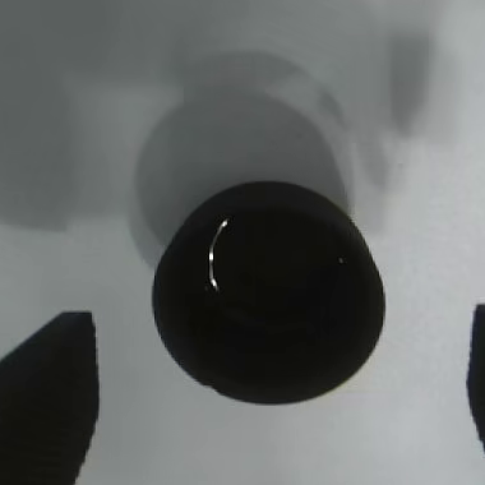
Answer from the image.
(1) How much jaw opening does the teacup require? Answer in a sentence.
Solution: It measures about 56 mm.
